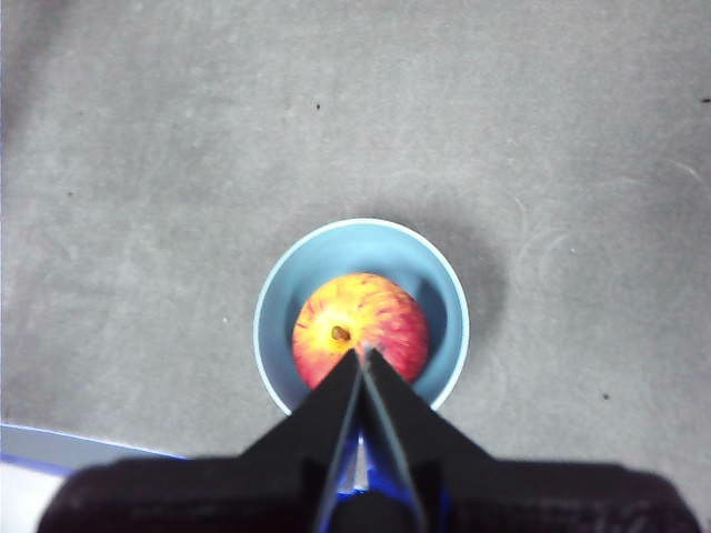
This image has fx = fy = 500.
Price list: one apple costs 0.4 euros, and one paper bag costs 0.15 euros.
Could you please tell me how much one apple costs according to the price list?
One apple costs 0.4 euros.

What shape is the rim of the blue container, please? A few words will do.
Round, like a circle

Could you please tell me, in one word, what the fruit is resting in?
Bowl

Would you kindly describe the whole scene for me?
A red and yellow apple sits inside a blue bowl on a grey, slightly marked surface. Dark gripper fingers reach in from the bottom edge of the photo, partly covering the bowl. Part of a white and blue object can be seen in the lower left corner.

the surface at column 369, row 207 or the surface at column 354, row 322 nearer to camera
The surface at column 354, row 322 is closest.

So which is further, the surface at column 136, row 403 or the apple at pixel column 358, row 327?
That would be the surface at column 136, row 403.

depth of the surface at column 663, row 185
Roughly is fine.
About 296 mm.

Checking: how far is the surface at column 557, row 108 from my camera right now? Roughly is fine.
Maybe 322 mm.

